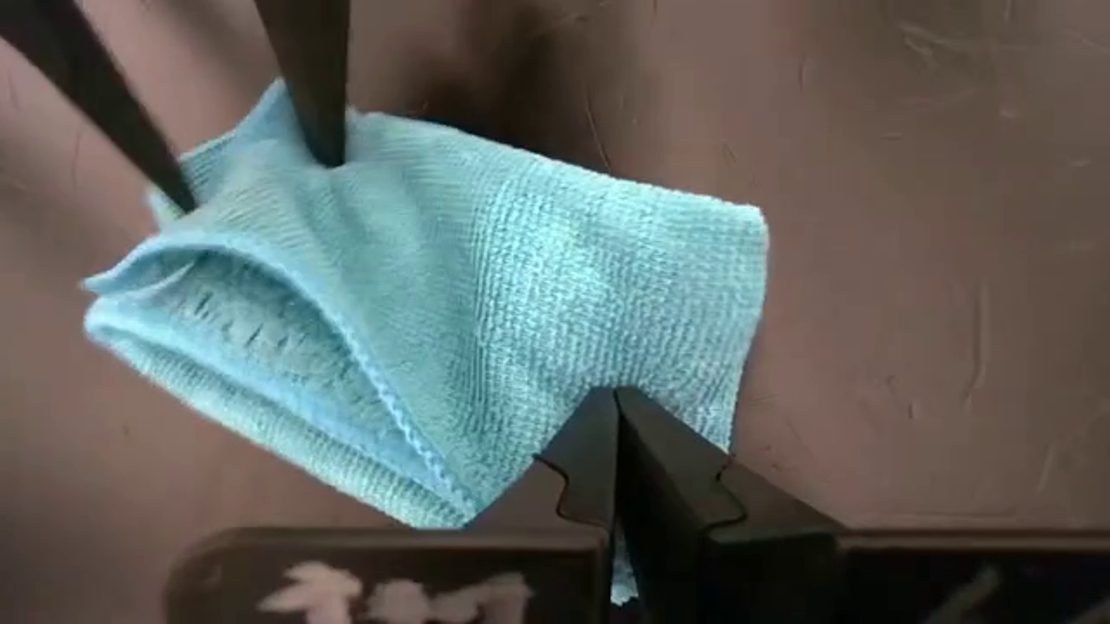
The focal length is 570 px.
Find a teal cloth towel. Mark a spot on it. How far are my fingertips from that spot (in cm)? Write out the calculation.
Where the fingertips would meet: at (610, 410), depth ≈ 10.9 cm
Teal cloth towel: at (387, 305), depth ≈ 13.9 cm
Forward = object depth − fingertip depth = 13.9 − 10.9 = 3.0 cm
Right of the fingertips ≈ -5.2 cm
Down from the fingertips ≈ -2.1 cm
Straight-line distance = √(forward² + right² + down²) = √(3.0² + (-5.2)² + (-2.1)²) = 6.4 cm
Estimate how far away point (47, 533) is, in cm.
14.4
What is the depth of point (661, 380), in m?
0.117
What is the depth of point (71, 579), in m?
0.138
